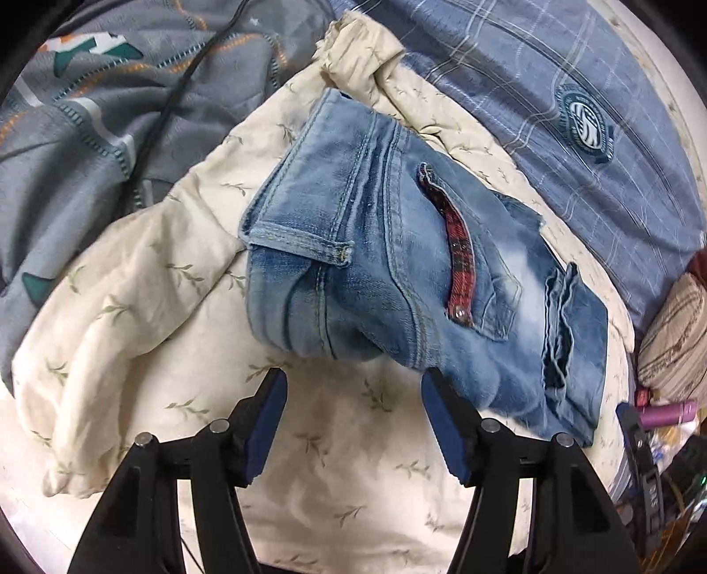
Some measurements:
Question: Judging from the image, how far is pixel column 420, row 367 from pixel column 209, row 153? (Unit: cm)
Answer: 18.8 centimeters.

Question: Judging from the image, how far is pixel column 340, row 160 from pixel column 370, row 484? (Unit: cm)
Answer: 19.4 centimeters.

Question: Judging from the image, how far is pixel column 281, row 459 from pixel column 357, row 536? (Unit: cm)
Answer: 7.1 centimeters.

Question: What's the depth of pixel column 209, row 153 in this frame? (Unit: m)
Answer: 0.146 meters.

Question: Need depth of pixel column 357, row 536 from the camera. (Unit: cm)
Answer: 11.9 centimeters.

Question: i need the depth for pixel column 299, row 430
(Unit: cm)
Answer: 13.5 centimeters.

